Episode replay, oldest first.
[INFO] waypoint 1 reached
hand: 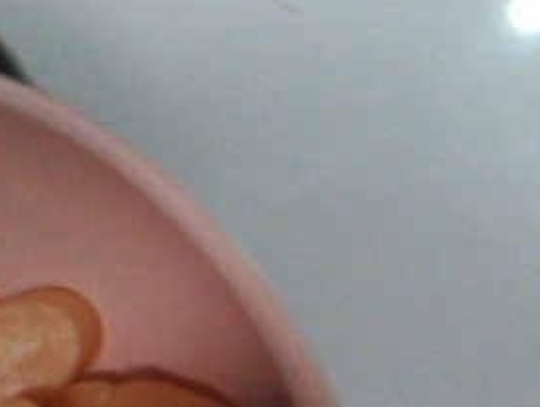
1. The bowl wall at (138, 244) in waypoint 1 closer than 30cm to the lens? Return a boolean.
True
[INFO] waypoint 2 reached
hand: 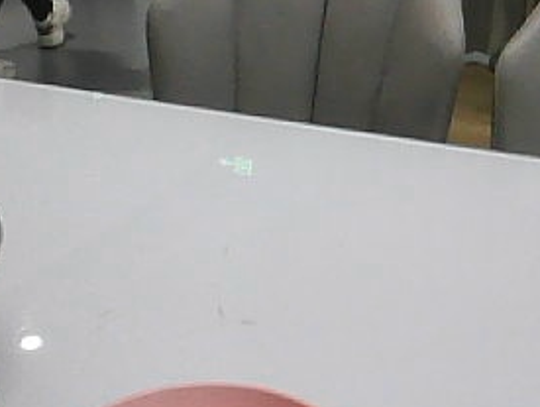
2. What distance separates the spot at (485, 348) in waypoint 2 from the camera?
~59.7cm
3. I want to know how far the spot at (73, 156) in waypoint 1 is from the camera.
~13.2cm
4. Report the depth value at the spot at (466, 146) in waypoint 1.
~30.2cm
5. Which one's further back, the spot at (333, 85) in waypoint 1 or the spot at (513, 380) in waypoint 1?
The spot at (333, 85) in waypoint 1
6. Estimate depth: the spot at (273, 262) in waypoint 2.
~70.7cm
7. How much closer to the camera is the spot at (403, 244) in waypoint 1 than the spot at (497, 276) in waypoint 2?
39.4cm
